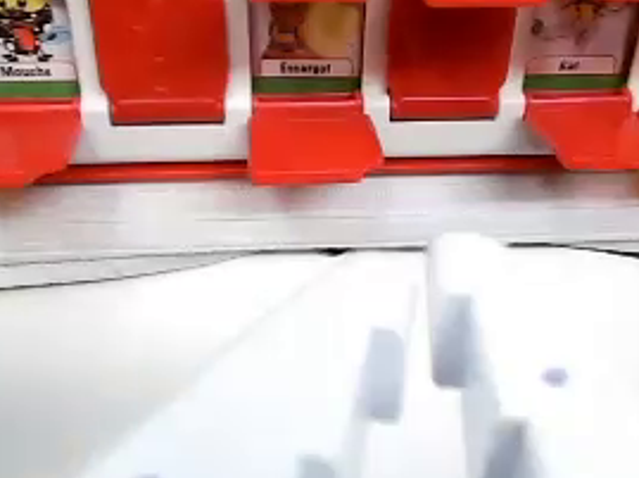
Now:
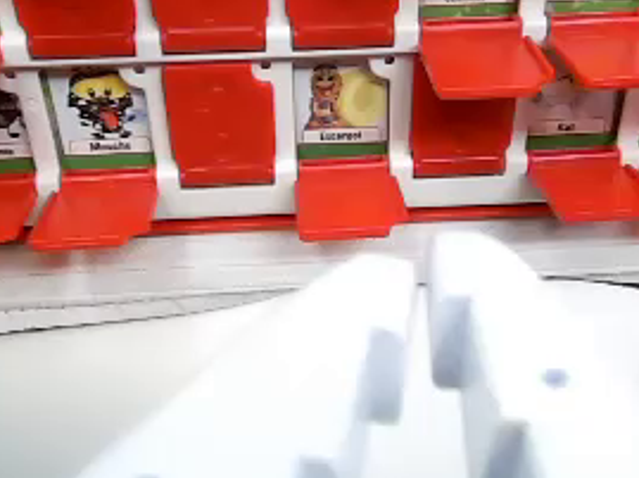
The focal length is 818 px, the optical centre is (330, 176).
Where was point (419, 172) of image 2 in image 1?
[397, 113]
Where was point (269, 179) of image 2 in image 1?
[218, 117]
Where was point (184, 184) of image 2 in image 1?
[114, 120]
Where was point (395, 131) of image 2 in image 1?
[370, 63]
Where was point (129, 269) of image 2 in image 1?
[47, 224]
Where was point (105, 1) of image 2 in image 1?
out of view
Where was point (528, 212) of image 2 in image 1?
[525, 166]
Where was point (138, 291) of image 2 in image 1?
[60, 250]
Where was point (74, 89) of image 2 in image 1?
out of view
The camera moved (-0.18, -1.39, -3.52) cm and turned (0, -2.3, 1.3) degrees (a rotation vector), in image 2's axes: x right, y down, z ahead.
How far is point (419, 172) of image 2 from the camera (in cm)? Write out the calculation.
In image 1: (397, 113)
Lens distortion: small
Without the rotation = (397, 113) rotated by (0, 2.3, -1.3) degrees = (429, 111)
Disparity in y = 111 − 172 = -61 px
Pixels from centre = 111 − 176 = -65 px
Depth = (focal length × move down − pixels from centre × move ahead) / disparity = (818 × (-1.39) − (-65) × (-3.52)) / (-61) = (-1137.02 − 228.8) / (-61) = -1365.82 / (-61) = 22.4 cm
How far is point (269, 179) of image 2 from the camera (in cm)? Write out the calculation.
In image 1: (218, 117)
Lens distortion: small
Without the rotation = (218, 117) rotated by (0, 2.3, -1.3) degrees = (250, 119)
Disparity in y = 119 − 179 = -60 px
Pixels from centre = 119 − 176 = -57 px
Depth = (focal length × move down − pixels from centre × move ahead) / disparity = (818 × (-1.39) − (-57) × (-3.52)) / (-60) = (-1137.02 − 200.64) / (-60) = -1337.66 / (-60) = 22.3 cm
